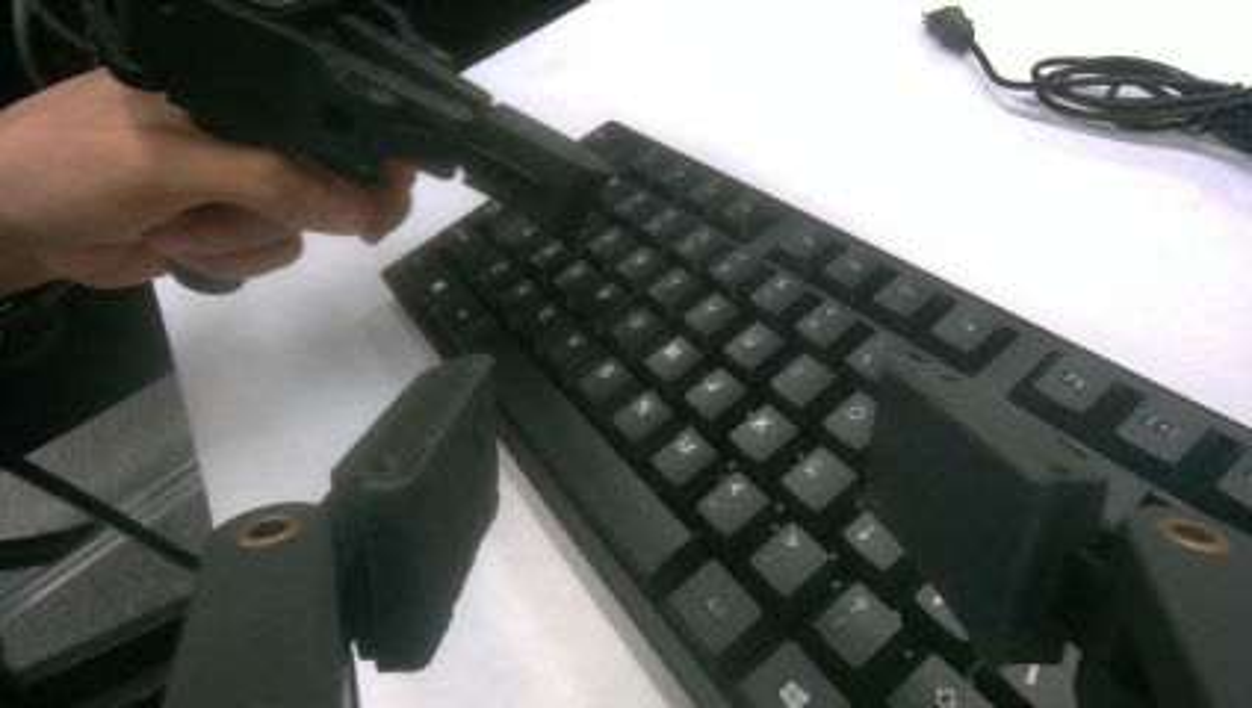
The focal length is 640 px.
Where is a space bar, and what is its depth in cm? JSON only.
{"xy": [642, 529], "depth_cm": 15.9}
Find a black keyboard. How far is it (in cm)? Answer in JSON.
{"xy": [689, 328], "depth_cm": 19.7}
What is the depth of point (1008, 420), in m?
0.077
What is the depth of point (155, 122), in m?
0.176
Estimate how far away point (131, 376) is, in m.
1.169
